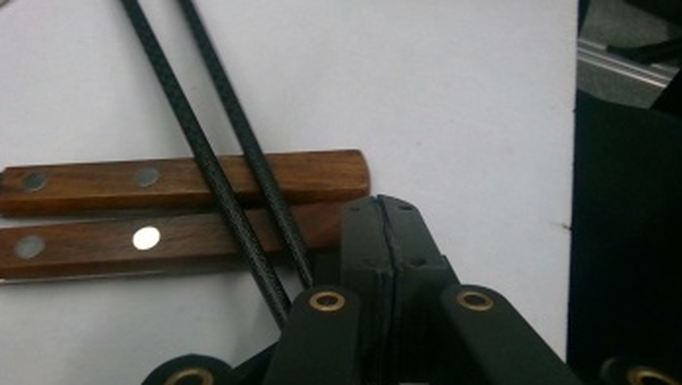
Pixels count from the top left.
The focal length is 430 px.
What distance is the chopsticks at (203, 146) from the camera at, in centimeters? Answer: 12.0 cm
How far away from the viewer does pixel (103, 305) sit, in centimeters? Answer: 10.6 cm
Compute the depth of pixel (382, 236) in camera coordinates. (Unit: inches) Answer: 3.4 in
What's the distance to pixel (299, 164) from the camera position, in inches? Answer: 4.7 in
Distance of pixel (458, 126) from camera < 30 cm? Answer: yes
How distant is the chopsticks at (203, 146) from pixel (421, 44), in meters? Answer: 0.095 m
